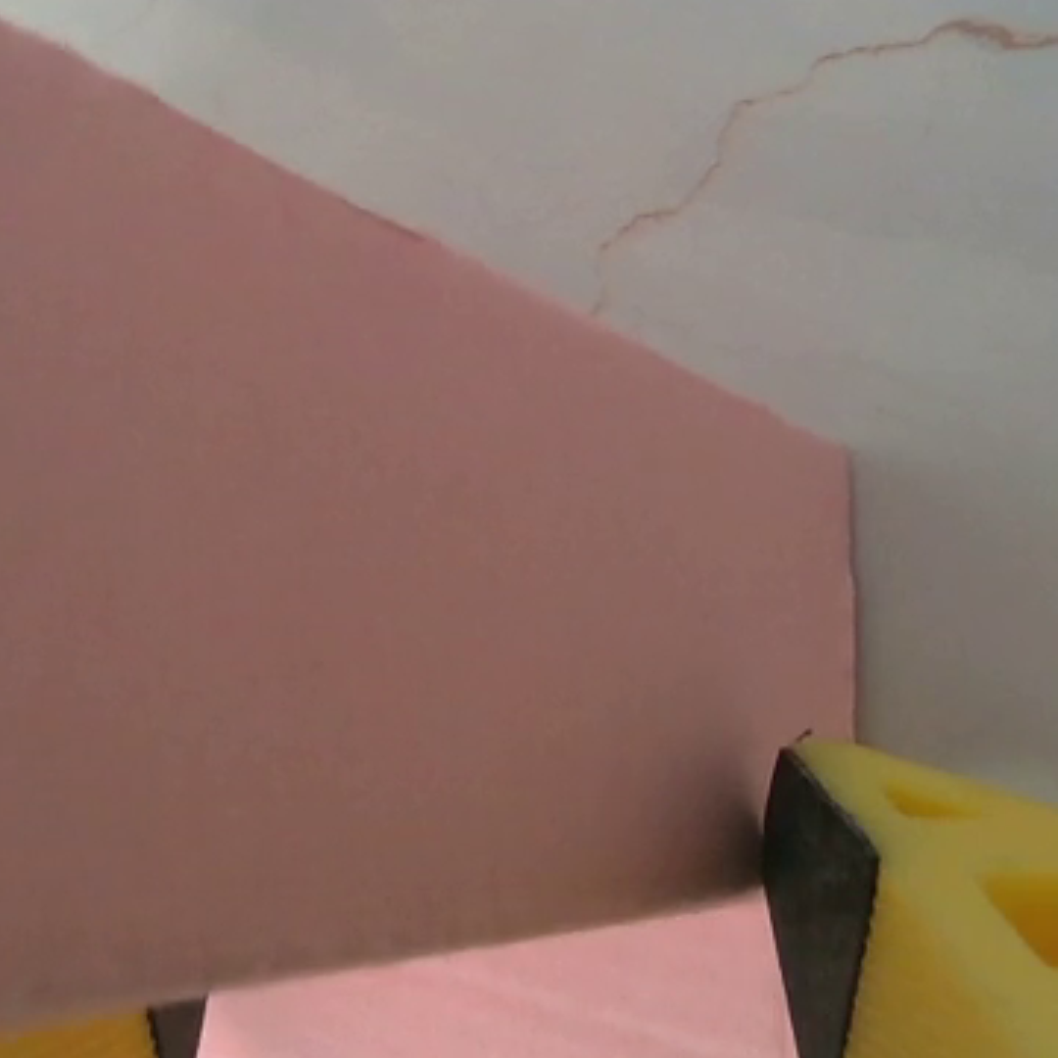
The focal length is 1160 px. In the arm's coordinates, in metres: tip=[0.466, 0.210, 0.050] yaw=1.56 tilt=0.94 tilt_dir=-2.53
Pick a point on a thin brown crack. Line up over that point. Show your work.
Thin brown crack: at (991, 36)
Where the gripper would land: (706, 767)
Error right in the image ≈ 0.036 m
Error up in the image ≈ 0.071 m
Image right, in the arm's axes = (cos(yaw), sin(yaw)) = (cos(1.56), sin(1.56)) = (0.011, 1.000)
Image up, in the arm's axes = (-sin(yaw), cos(yaw)) = (-1.000, 0.011)
Move = error right × image right + error up × image up = 0.036 × (0.011, 1.000) + 0.071 × (-1.000, 0.011) = (-0.071, 0.037) m
New position = tip + move = (0.466, 0.210) + (-0.071, 0.037) = (0.395, 0.247) m
Distance to move = √((-0.071)² + 0.037²) = 0.080 m
Lined up before the move (within 0.02 m)? 0.080 ≥ 0.02, so no
